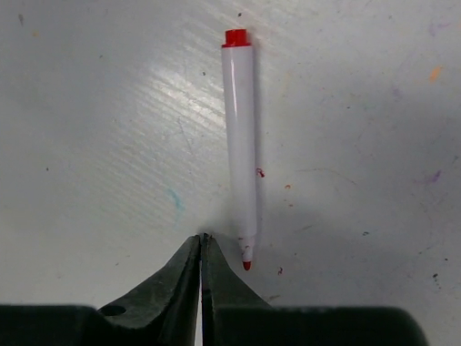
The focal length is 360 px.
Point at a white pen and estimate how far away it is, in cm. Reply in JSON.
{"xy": [237, 49], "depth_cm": 11.3}
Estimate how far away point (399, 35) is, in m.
0.105
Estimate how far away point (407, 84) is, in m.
0.109
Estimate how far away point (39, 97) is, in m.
0.147
